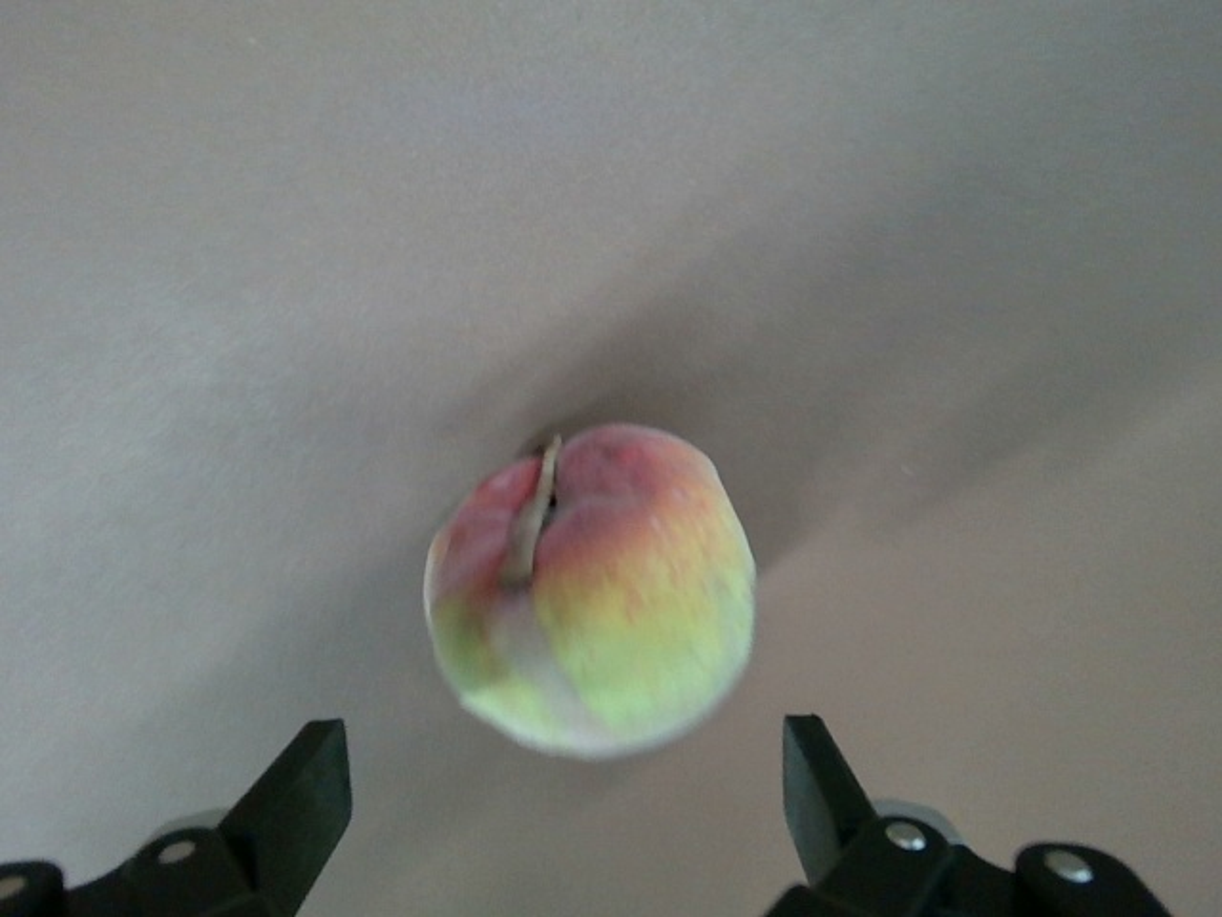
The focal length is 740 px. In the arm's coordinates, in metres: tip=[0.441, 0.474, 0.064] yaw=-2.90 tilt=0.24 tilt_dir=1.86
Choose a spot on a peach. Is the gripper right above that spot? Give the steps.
Peach: pixel (590, 591)
Going straight down, the gripper lands at: (566, 730)
Gap right in the image ≈ 0.006 m
Gap up in the image ≈ 0.037 m
Image right, in the arm's axes = (cos(yaw), sin(yaw)) = (cos(-2.90), sin(-2.90)) = (-0.971, -0.239)
Image up, in the arm's axes = (-sin(yaw), cos(yaw)) = (0.239, -0.971)
Move = gap right · image right + gap up · image up = 0.006 · (-0.971, -0.239) + 0.037 · (0.239, -0.971) = (0.003, -0.037) m
Goal = tip + move = (0.441, 0.474) + (0.003, -0.037) = (0.444, 0.437) m
Distance to move = √(0.003² + (-0.037)²) = 0.037 m
Lined up (within 0.02 m)? 0.037 ≥ 0.02, so no
